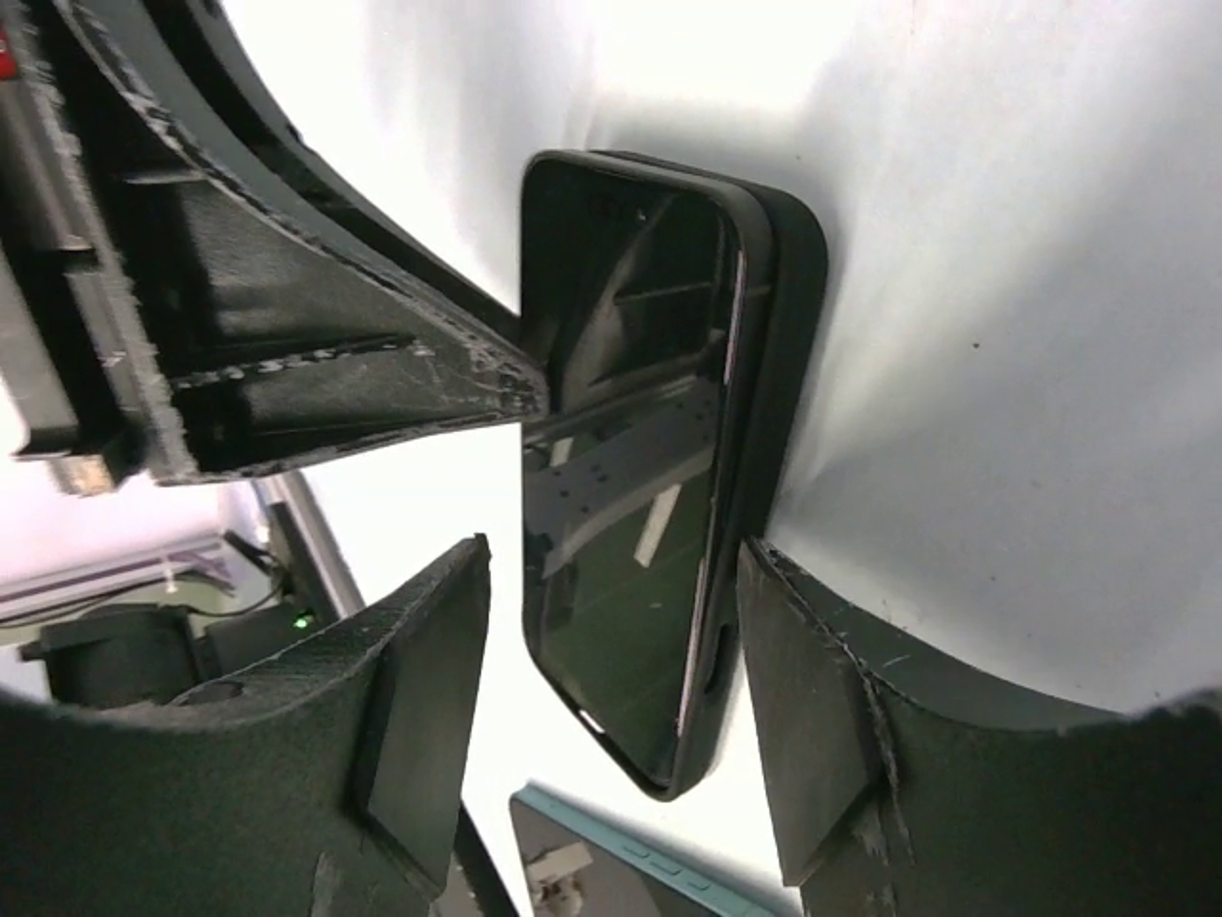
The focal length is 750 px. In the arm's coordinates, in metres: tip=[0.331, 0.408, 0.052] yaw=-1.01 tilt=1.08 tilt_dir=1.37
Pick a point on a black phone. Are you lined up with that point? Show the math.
Black phone: pixel (673, 281)
Where the gripper would land if lowered straight down: (673, 532)
Gap right in the image ≈ 0.004 m
Gap up in the image ≈ 0.052 m
Image right, in the arm's axes = (cos(yaw), sin(yaw)) = (cos(-1.01), sin(-1.01)) = (0.532, -0.847)
Image up, in the arm's axes = (-sin(yaw), cos(yaw)) = (0.847, 0.532)
Move = gap right * image right + gap up * image up = 0.004 * (0.532, -0.847) + 0.052 * (0.847, 0.532) = (0.046, 0.024) m
New position = tip + move = (0.331, 0.408) + (0.046, 0.024) = (0.377, 0.432) m
Distance to move = sqrt(0.046^2 + 0.024^2) = 0.052 m
Lined up (within 0.02 m)? 0.052 >= 0.02, so no
